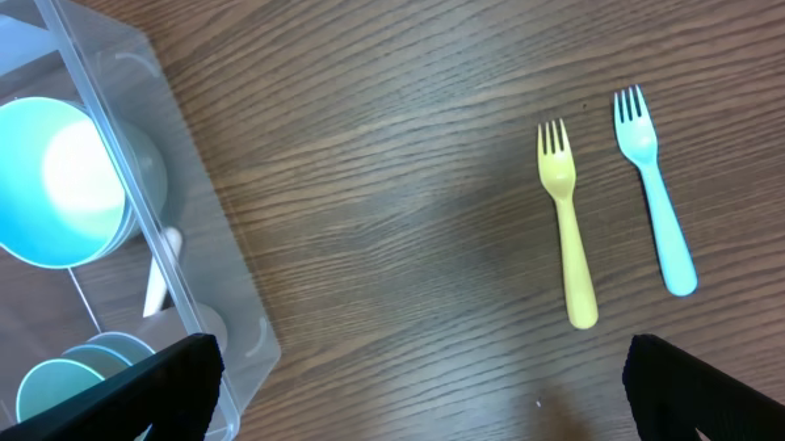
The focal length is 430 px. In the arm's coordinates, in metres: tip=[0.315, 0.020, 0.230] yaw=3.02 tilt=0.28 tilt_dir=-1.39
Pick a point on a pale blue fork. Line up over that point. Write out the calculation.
Pale blue fork: at (634, 124)
Where the gripper would land: (445, 199)
Gap right in the picture ≈ 0.133 m
Gap up in the picture ≈ 0.058 m
Picture right, in the arm's axes = (cos(yaw), sin(yaw)) = (cos(3.02), sin(3.02)) = (-0.993, 0.121)
Picture up, in the arm's axes = (-sin(yaw), cos(yaw)) = (-0.121, -0.993)
Move = gap right · picture right + gap up · picture up = 0.133 · (-0.993, 0.121) + 0.058 · (-0.121, -0.993) = (-0.139, -0.042) m
Target = tip + move = (0.315, 0.020) + (-0.139, -0.042) = (0.176, -0.022) m
Length of the move = √((-0.139)² + (-0.042)²) = 0.145 m
Lined up already (within 0.02 m)? 0.145 ≥ 0.02, so no
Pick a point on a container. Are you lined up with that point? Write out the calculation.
Container: at (76, 58)
Where the gripper would land: (445, 199)
Gap right in the picture ≈ -0.211 m
Gap up in the picture ≈ 0.093 m
Picture right, in the arm's axes = (cos(yaw), sin(yaw)) = (cos(3.02), sin(3.02)) = (-0.993, 0.121)
Picture up, in the arm's axes = (-sin(yaw), cos(yaw)) = (-0.121, -0.993)
Move = gap right · picture right + gap up · picture up = -0.211 · (-0.993, 0.121) + 0.093 · (-0.121, -0.993) = (0.198, -0.118) m
Target = tip + move = (0.315, 0.020) + (0.198, -0.118) = (0.513, -0.098) m
Length of the move = √(0.198² + (-0.118)²) = 0.230 m
Lined up (within 0.02 m)? 0.230 ≥ 0.02, so no
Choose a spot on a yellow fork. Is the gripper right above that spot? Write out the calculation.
Yellow fork: at (555, 160)
Where the gripper would land: (445, 199)
Gap right in the picture ≈ 0.081 m
Gap up in the picture ≈ 0.032 m
Picture right, in the arm's axes = (cos(yaw), sin(yaw)) = (cos(3.02), sin(3.02)) = (-0.993, 0.121)
Picture up, in the arm's axes = (-sin(yaw), cos(yaw)) = (-0.121, -0.993)
Move = gap right · picture right + gap up · picture up = 0.081 · (-0.993, 0.121) + 0.032 · (-0.121, -0.993) = (-0.084, -0.022) m
Target = tip + move = (0.315, 0.020) + (-0.084, -0.022) = (0.231, -0.002) m
Length of the move = √((-0.084)² + (-0.022)²) = 0.087 m
Lined up (within 0.02 m)? 0.087 ≥ 0.02, so no
